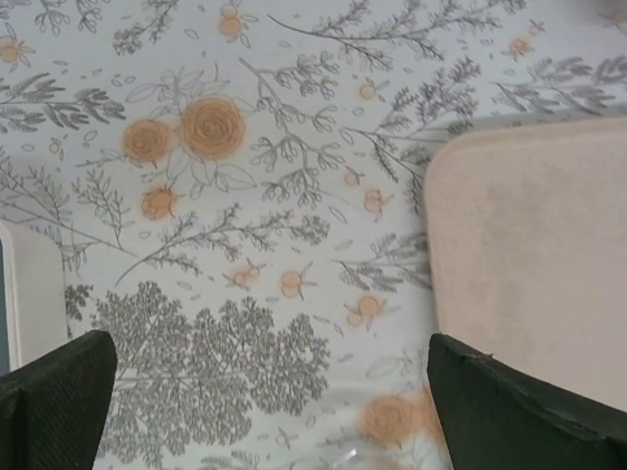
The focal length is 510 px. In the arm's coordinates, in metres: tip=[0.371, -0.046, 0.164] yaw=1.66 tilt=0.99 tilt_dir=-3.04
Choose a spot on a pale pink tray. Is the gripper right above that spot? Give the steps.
Pale pink tray: pixel (557, 222)
Where the gripper would land: (276, 341)
Offset right in the image: about 0.166 m
Offset up in the image: about 0.070 m
Image right, in the arm's axes = (cos(yaw), sin(yaw)) = (cos(1.66), sin(1.66)) = (-0.089, 0.996)
Image up, in the arm's axes = (-sin(yaw), cos(yaw)) = (-0.996, -0.089)
Move = offset right * image right + offset up * image up = 0.166 * (-0.089, 0.996) + 0.070 * (-0.996, -0.089) = (-0.084, 0.159) m
Target = tip + move = (0.371, -0.046) + (-0.084, 0.159) = (0.287, 0.113) m
Distance to move = sqrt((-0.084)^2 + 0.159^2) = 0.180 m
Lined up (within 0.02 m)? 0.180 >= 0.02, so no
